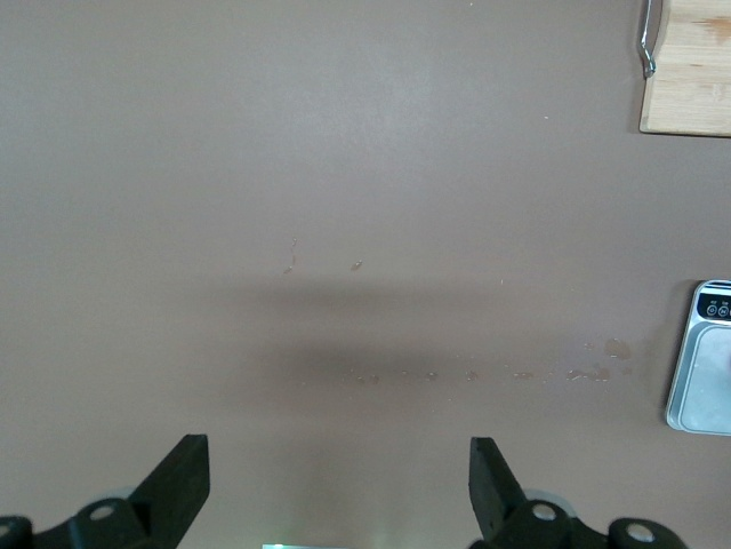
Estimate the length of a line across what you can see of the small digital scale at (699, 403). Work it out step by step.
Actual size ~ 18.9 cm
Edges: (698, 286), (698, 432)
Apparent size = 432 - 286 = 146 px
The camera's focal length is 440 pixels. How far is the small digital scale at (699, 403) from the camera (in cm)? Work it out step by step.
Depth = focal length * actual size / apparent size = 440 * 18.9 / 146 = 57.0 cm
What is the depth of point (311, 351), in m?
0.576
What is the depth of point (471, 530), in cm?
63.0
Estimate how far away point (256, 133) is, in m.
0.519
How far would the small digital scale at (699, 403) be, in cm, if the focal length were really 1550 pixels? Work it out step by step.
Depth = focal length * actual size / apparent size = 1550 * 18.9 / 146 = 200.7 cm
